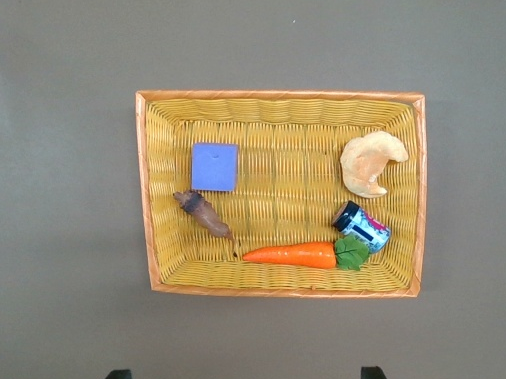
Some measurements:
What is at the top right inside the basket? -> A croissant-like item
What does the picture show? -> A yellow woven basket on a grey surface holds a carrot, a croissant-like item, a blue-purple block, a small brown animal-like figure and a small blue container with a black lid.
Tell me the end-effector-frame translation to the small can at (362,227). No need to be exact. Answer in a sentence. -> The end effector reaches the small can at (362,227) with its fingertips after moving 0.14m to the right, 0.02m up and 0.40m forward.
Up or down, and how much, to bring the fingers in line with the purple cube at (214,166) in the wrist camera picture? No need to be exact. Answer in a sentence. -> For the arm to point straight at the purple cube at (214,166), its up/down shift in the gripper's own frame is 0.11m up.
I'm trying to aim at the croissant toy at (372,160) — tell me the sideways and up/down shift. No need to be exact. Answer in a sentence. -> The horizontal and vertical correction to target the croissant toy at (372,160) is 0.15m to the right and 0.12m up.
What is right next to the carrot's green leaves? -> A small blue container with a black lid
